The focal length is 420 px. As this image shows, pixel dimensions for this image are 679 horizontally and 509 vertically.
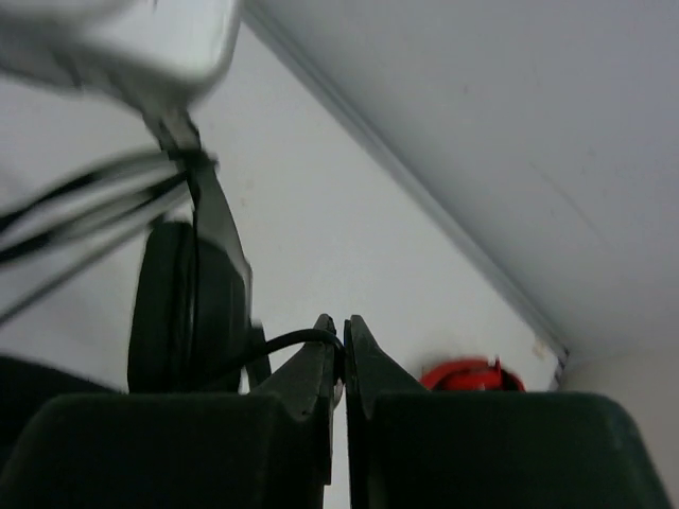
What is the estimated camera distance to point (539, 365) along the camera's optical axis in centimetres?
66.2

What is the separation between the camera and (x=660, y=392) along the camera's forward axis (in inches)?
22.39

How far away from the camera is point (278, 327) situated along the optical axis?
47.4 centimetres

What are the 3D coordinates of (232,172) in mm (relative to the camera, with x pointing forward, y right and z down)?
(503, -134, -103)

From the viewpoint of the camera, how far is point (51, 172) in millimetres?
409

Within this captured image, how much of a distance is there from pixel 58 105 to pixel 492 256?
63.6 centimetres

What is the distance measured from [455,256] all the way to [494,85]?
0.248 meters

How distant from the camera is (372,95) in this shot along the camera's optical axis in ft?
2.080

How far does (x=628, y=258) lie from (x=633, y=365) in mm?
180

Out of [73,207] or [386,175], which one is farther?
[386,175]

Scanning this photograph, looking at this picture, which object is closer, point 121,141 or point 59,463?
point 59,463

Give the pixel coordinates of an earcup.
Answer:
(175, 308)

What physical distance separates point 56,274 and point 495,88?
1.770ft

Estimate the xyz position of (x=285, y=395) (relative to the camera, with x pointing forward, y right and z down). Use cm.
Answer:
(7.7, -1.1, 2.5)

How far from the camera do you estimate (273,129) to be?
549mm

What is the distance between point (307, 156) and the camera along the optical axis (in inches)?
22.16

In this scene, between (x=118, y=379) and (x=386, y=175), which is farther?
(x=386, y=175)

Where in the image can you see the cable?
(288,341)

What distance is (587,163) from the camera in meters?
0.531
